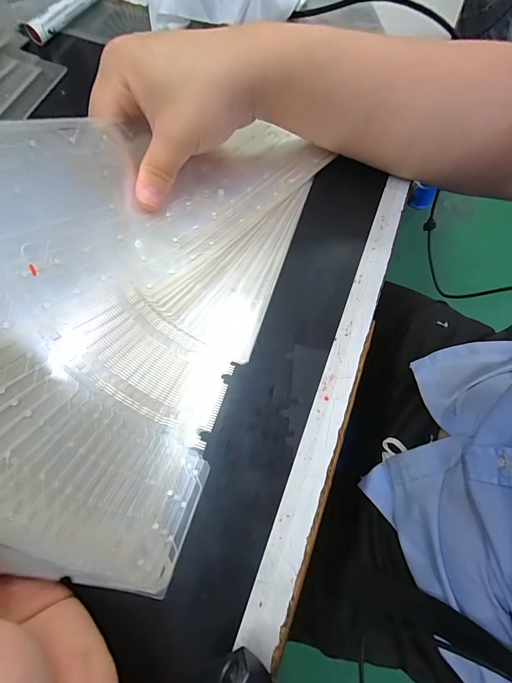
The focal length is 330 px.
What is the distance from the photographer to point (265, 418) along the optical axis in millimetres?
212

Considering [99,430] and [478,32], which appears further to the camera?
[478,32]

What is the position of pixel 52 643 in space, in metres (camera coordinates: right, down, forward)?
(-0.089, 0.132, 0.145)

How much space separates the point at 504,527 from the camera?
239 mm

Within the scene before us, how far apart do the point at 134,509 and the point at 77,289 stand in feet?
0.430

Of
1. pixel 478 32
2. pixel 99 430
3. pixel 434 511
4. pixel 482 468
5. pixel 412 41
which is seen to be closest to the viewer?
pixel 99 430

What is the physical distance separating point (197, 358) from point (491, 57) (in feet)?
0.946

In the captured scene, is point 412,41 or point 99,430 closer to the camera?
point 99,430

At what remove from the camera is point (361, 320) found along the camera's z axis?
0.231 meters

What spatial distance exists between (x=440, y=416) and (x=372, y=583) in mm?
189

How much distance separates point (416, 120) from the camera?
222 millimetres

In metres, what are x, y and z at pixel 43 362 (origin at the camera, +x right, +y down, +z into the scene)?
(-0.113, 0.011, 0.176)

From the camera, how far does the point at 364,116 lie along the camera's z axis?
0.222 m

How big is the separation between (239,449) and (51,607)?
11.7 cm

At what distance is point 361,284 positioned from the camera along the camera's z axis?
240 mm

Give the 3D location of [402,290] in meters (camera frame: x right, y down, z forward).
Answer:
(0.243, -0.084, 0.531)

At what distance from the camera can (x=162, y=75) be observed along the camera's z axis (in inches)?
7.63

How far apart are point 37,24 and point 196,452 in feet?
1.389

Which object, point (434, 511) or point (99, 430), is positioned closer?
point (99, 430)

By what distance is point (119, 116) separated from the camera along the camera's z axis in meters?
0.211

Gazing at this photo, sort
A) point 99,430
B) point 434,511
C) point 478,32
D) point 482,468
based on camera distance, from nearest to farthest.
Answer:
1. point 99,430
2. point 482,468
3. point 434,511
4. point 478,32

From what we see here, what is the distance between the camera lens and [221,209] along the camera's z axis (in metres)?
0.250

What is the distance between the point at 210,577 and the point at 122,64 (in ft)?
0.992
